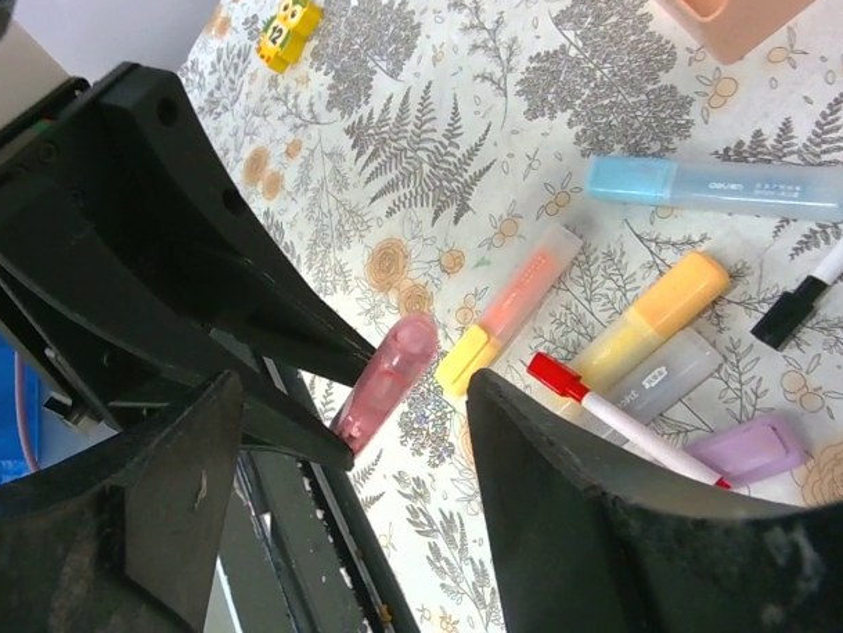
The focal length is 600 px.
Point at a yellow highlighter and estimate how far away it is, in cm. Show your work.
Position in the image: (695, 280)
Edges: (583, 383), (716, 262)
Size in pixels = √((716 - 583)² + (383 - 262)²) = 180 px
Actual size ≈ 8.4 cm
Depth = focal length × actual size / size in pixels = 600 × 8.4 / 180 = 28.0 cm
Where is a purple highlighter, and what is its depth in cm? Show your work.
Position in the image: (753, 452)
Edges: (737, 427), (757, 481)
Size in pixels = √((757 - 737)² + (481 - 427)²) = 58 px
Actual size ≈ 2.3 cm
Depth = focal length × actual size / size in pixels = 600 × 2.3 / 58 = 23.8 cm
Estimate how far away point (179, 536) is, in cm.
9.6
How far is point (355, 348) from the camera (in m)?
0.192
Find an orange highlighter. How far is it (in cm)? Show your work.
Position in the image: (487, 335)
Edges: (444, 391), (570, 233)
Size in pixels = √((570 - 444)² + (391 - 233)²) = 202 px
Actual size ≈ 11.7 cm
Depth = focal length × actual size / size in pixels = 600 × 11.7 / 202 = 34.8 cm
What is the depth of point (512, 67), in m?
0.393
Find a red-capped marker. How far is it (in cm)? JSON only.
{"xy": [548, 370], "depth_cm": 30.8}
